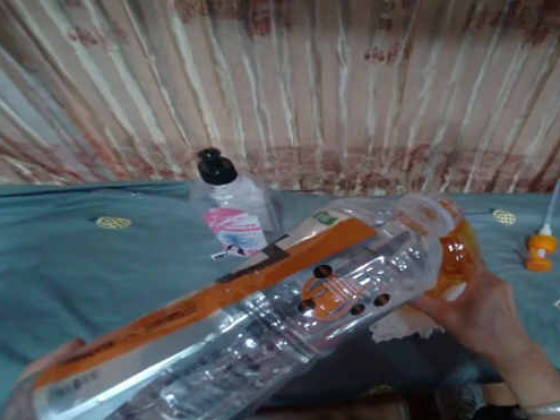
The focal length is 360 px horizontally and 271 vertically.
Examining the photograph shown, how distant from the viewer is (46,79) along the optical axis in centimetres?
93.2

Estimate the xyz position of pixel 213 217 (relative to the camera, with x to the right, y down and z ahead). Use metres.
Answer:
(-0.063, 0.010, 0.389)

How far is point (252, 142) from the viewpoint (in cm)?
102.2

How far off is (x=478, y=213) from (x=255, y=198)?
333mm

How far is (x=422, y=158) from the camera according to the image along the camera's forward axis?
3.381ft

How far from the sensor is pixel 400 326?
0.373 m

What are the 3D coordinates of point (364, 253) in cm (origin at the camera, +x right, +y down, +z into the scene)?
(3.8, 2.6, 15.8)

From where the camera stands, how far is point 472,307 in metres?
0.261

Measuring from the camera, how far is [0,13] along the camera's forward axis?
0.821 meters

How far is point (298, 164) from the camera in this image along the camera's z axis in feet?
3.591

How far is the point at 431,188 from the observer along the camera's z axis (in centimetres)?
108.3

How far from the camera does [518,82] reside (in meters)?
0.803

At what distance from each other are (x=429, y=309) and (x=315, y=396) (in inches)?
6.61

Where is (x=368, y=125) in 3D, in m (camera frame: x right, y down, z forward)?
(0.235, -0.295, 0.952)
